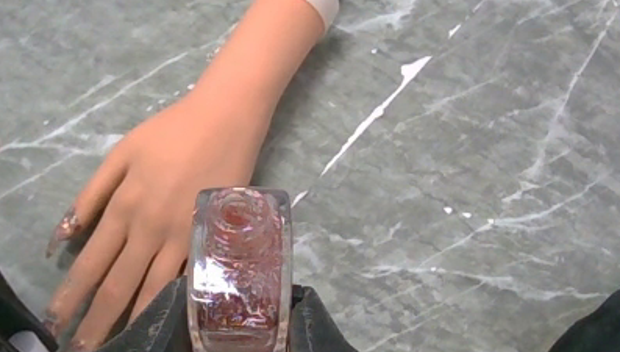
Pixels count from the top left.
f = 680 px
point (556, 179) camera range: 39.4 cm
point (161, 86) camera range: 42.8 cm
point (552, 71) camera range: 41.9 cm
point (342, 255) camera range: 38.3 cm
